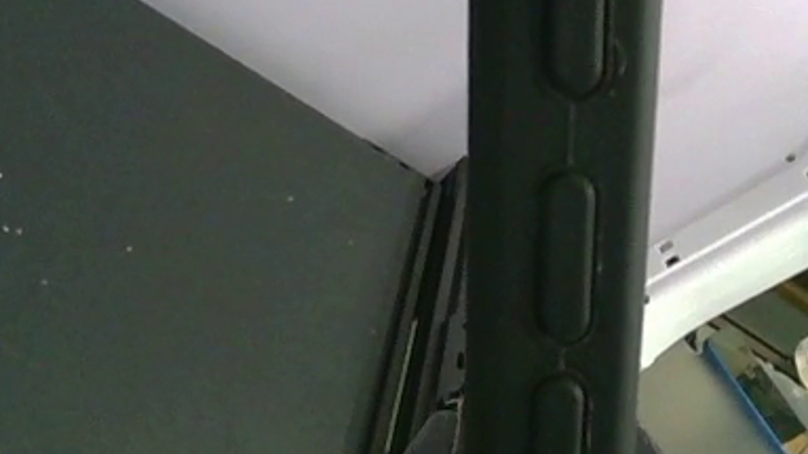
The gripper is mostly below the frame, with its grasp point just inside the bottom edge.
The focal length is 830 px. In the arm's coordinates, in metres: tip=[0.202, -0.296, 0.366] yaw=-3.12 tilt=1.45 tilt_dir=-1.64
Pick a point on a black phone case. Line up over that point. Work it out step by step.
Black phone case: at (566, 182)
Going straight down, the gripper lands: below the image
Offset right in the image: about -0.026 m
Offset up in the image: about -0.012 m (as if seen from straight overhead; perspective puts the point's pixel above the landing spot)
Image right, in the arm's axes = (cos(yaw), sin(yaw)) = (cos(-3.12), sin(-3.12)) = (-1.000, -0.022)
Image up, in the arm's axes = (-sin(yaw), cos(yaw)) = (0.022, -1.000)
Move = offset right * image right + offset up * image up = -0.026 * (-1.000, -0.022) + (-0.012) * (0.022, -1.000) = (0.026, 0.013) m
Target = tip + move = (0.202, -0.296) + (0.026, 0.013) = (0.228, -0.283) m
Length of the move = sqrt(0.026^2 + 0.013^2) = 0.029 m
Already lined up (within 0.02 m)? 0.029 >= 0.02, so no
